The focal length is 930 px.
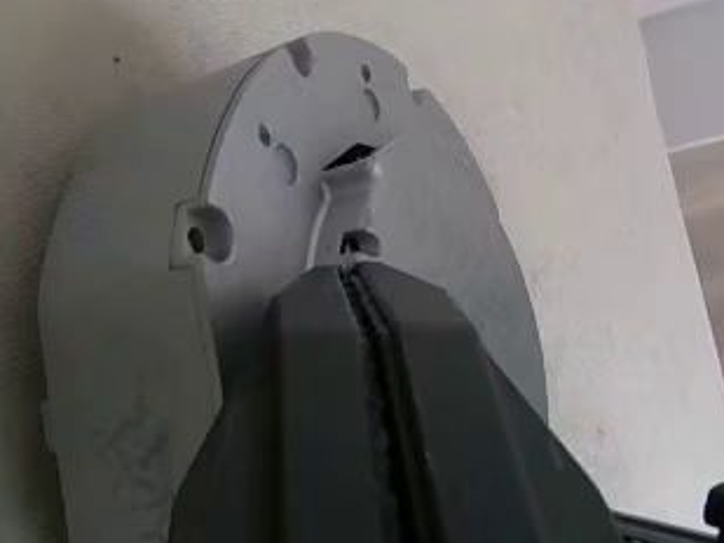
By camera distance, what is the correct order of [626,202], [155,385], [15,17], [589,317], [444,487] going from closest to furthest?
[444,487], [155,385], [15,17], [589,317], [626,202]

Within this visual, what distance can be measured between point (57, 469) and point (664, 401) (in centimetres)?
33.6

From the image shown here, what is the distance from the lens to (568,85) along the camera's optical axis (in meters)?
0.381

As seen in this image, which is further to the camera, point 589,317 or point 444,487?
point 589,317

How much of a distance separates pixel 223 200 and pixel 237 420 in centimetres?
3.2

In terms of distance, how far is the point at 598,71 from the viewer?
1.428ft

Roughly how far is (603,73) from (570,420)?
0.207m

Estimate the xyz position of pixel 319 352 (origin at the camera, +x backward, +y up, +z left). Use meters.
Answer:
(-0.076, -0.007, 0.003)

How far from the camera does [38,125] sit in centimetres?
12.1

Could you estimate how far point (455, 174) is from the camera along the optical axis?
0.504 feet

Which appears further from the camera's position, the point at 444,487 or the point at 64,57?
the point at 64,57

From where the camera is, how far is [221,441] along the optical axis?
0.072m

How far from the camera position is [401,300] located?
0.088 meters

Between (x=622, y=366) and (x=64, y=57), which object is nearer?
(x=64, y=57)

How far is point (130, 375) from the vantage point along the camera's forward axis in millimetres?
99

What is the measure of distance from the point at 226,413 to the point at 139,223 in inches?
1.38

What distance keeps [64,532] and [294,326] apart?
2.03 inches

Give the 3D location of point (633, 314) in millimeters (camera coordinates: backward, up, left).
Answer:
(-393, -17, -110)

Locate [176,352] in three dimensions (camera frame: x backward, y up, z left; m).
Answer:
(-0.094, -0.008, 0.019)

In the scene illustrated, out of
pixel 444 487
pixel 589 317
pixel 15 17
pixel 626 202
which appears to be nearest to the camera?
pixel 444 487

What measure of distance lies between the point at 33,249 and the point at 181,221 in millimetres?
30

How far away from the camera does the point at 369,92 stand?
13.4 cm

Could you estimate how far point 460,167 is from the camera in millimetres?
156
